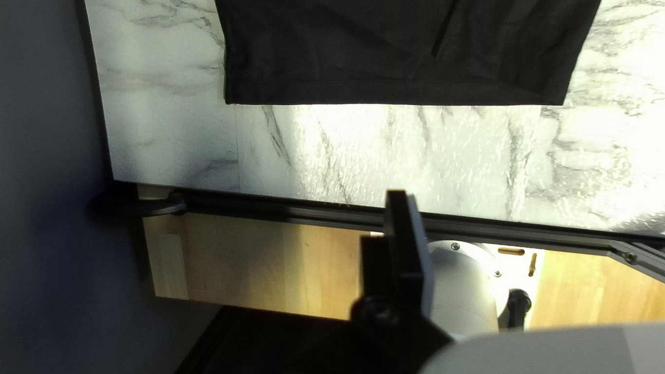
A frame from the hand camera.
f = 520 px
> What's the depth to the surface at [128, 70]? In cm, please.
58
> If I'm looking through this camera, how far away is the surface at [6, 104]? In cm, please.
49
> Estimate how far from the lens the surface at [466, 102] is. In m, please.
0.51
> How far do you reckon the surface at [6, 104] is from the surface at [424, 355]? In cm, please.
52
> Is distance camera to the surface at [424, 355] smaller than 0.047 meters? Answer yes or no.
No
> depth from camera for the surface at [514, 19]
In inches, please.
19
